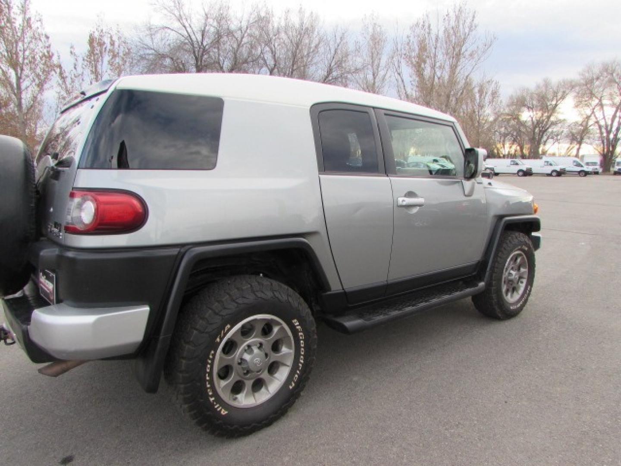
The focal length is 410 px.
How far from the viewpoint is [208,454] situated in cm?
222

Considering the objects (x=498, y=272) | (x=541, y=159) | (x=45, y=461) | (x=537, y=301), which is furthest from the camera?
(x=541, y=159)

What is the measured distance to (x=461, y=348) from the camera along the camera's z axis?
11.3 feet

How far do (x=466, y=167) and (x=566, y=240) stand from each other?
20.6ft

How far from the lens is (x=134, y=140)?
1.98m

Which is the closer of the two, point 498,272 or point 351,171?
point 351,171

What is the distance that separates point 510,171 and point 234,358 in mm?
51194

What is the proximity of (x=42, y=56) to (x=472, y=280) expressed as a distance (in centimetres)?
1993

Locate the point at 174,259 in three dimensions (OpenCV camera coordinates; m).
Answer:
(-0.66, 0.13, 1.99)

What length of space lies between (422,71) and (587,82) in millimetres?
45518

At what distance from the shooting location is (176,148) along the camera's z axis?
6.79ft

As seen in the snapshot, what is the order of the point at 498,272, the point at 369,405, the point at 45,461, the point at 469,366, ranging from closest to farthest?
1. the point at 45,461
2. the point at 369,405
3. the point at 469,366
4. the point at 498,272

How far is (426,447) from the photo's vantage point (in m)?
2.25

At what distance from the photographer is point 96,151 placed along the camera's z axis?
1928mm

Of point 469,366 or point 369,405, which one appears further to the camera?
point 469,366

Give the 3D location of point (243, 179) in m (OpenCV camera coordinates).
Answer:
(-0.36, -0.29, 2.21)

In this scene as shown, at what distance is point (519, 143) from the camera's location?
76.9m

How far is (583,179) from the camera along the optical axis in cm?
3828

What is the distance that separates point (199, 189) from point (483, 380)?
235 cm

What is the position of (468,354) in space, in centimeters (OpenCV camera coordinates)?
(129, 99, 335)

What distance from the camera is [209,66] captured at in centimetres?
2433

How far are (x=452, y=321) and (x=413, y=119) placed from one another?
2.03 meters

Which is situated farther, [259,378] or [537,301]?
[537,301]
